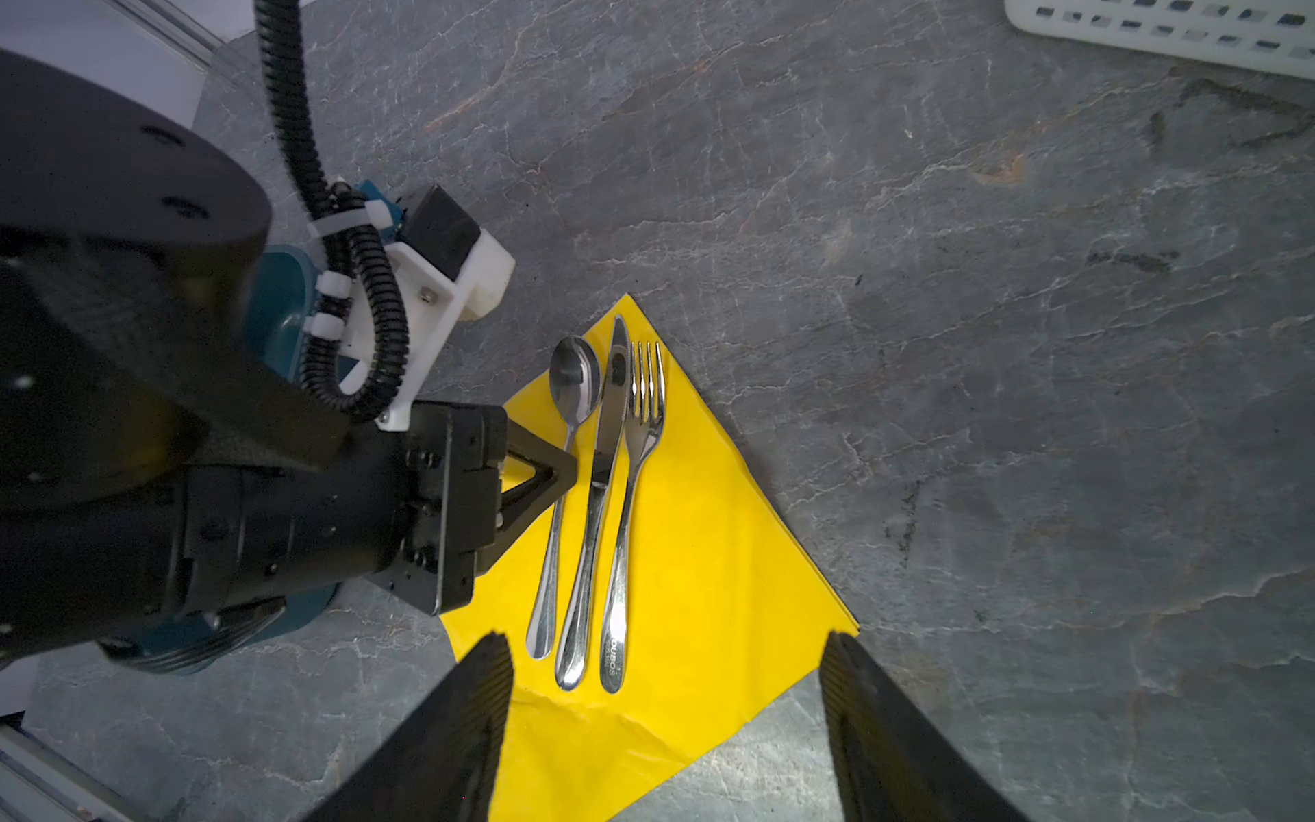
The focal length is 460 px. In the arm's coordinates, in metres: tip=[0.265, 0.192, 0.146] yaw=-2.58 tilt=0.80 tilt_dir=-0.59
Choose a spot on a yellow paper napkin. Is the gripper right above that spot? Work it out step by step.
Yellow paper napkin: at (737, 609)
Spot straight below the gripper: (769, 581)
Offset right in the image ≈ -0.016 m
Offset up in the image ≈ -0.012 m
Image right, in the arm's axes = (cos(yaw), sin(yaw)) = (cos(-2.58), sin(-2.58)) = (-0.846, -0.533)
Image up, in the arm's axes = (-sin(yaw), cos(yaw)) = (0.533, -0.846)
Move = offset right · image right + offset up · image up = -0.016 · (-0.846, -0.533) + (-0.012) · (0.533, -0.846) = (0.007, 0.019) m
New position = tip + move = (0.265, 0.192) + (0.007, 0.019) = (0.272, 0.211) m
Distance to move = √(0.007² + 0.019²) = 0.02025 m
Lined up (within 0.02 m)? 0.02025 ≥ 0.02, so no
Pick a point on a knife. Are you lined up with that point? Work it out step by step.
Knife: at (572, 652)
Spot straight below the gripper: (769, 581)
Offset right in the image ≈ -0.103 m
Offset up in the image ≈ -0.037 m
Image right, in the arm's axes = (cos(yaw), sin(yaw)) = (cos(-2.58), sin(-2.58)) = (-0.846, -0.533)
Image up, in the arm's axes = (-sin(yaw), cos(yaw)) = (0.533, -0.846)
Move = offset right · image right + offset up · image up = -0.103 · (-0.846, -0.533) + (-0.037) · (0.533, -0.846) = (0.067, 0.086) m
New position = tip + move = (0.265, 0.192) + (0.067, 0.086) = (0.332, 0.278) m
Distance to move = √(0.067² + 0.086²) = 0.109 m
Lined up (within 0.02 m)? 0.109 ≥ 0.02, so no
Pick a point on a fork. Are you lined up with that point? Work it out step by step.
Fork: at (646, 418)
Spot straight below the gripper: (769, 581)
Offset right in the image ≈ -0.061 m
Offset up in the image ≈ 0.075 m
Image right, in the arm's axes = (cos(yaw), sin(yaw)) = (cos(-2.58), sin(-2.58)) = (-0.846, -0.533)
Image up, in the arm's axes = (-sin(yaw), cos(yaw)) = (0.533, -0.846)
Move = offset right · image right + offset up · image up = -0.061 · (-0.846, -0.533) + 0.075 · (0.533, -0.846) = (0.092, -0.031) m
New position = tip + move = (0.265, 0.192) + (0.092, -0.031) = (0.357, 0.161) m
Distance to move = √(0.092² + (-0.031)²) = 0.097 m
Lined up (within 0.02 m)? 0.097 ≥ 0.02, so no
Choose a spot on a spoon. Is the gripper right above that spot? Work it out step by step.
Spoon: at (572, 372)
Spot straight below the gripper: (769, 581)
Offset right in the image ≈ -0.105 m
Offset up in the image ≈ 0.103 m
Image right, in the arm's axes = (cos(yaw), sin(yaw)) = (cos(-2.58), sin(-2.58)) = (-0.846, -0.533)
Image up, in the arm's axes = (-sin(yaw), cos(yaw)) = (0.533, -0.846)
Move = offset right · image right + offset up · image up = -0.105 · (-0.846, -0.533) + 0.103 · (0.533, -0.846) = (0.144, -0.031) m
New position = tip + move = (0.265, 0.192) + (0.144, -0.031) = (0.409, 0.161) m
Distance to move = √(0.144² + (-0.031)²) = 0.147 m
Lined up (within 0.02 m)? 0.147 ≥ 0.02, so no
